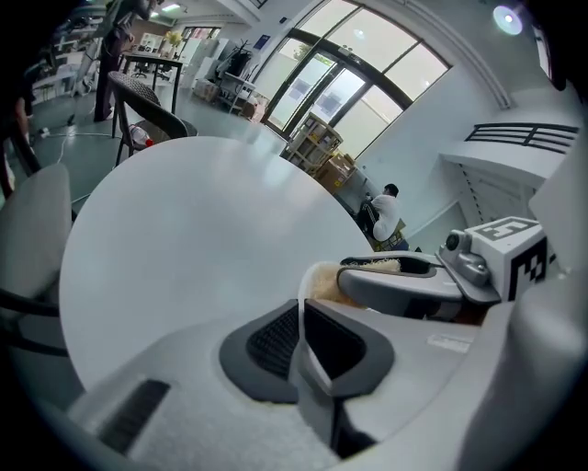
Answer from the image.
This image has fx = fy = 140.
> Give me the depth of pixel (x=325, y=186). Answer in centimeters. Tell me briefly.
Pixel (x=325, y=186) appears at a camera distance of 254.9 centimeters.
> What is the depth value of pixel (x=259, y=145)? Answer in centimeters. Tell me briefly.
The range from the camera to pixel (x=259, y=145) is 221.3 centimeters.
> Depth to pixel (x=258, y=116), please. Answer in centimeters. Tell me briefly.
Looking through the camera, pixel (x=258, y=116) is about 281.3 centimeters away.
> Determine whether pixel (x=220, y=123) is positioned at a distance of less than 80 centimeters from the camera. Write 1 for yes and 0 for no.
0
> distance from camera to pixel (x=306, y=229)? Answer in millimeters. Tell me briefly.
The distance from the camera to pixel (x=306, y=229) is 224 millimeters.
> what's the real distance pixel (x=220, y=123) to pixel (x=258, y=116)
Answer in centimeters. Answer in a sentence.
Measured in 3D, the distance from pixel (x=220, y=123) to pixel (x=258, y=116) is 145.7 centimeters.
